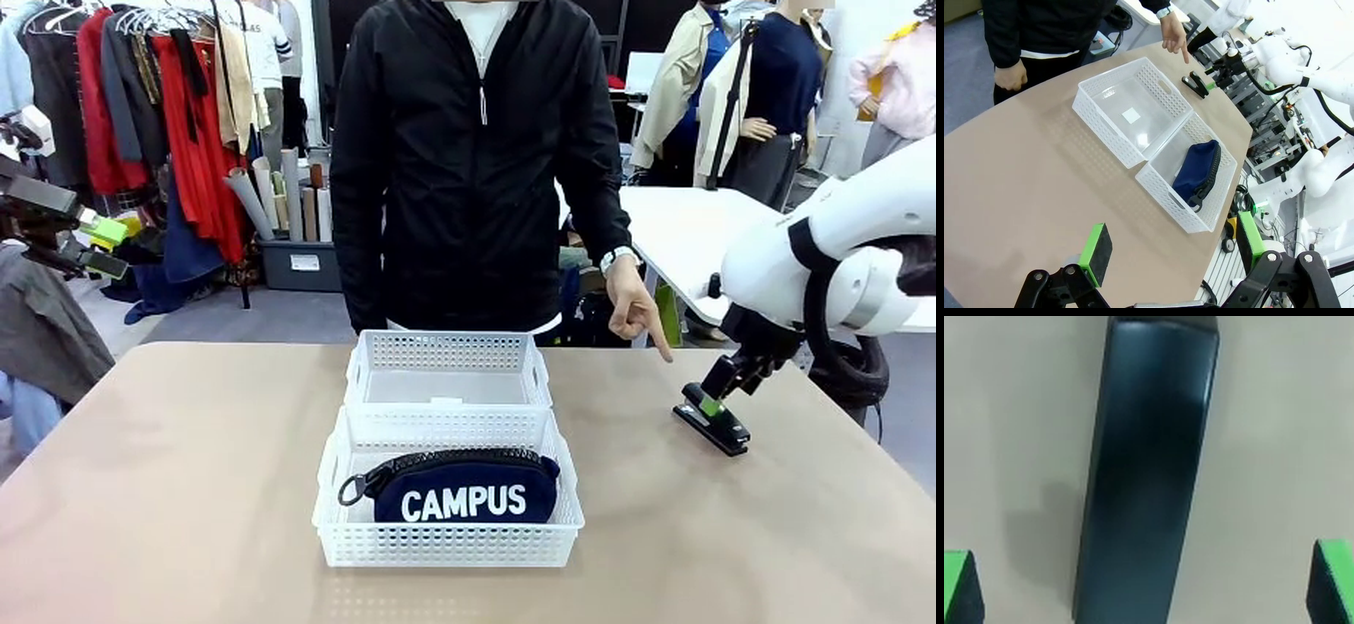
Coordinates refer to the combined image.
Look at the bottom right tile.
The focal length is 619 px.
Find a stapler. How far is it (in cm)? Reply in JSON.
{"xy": [1150, 466], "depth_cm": 15.9}
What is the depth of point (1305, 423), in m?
0.208
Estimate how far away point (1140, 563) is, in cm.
16.9
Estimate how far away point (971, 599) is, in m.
0.131
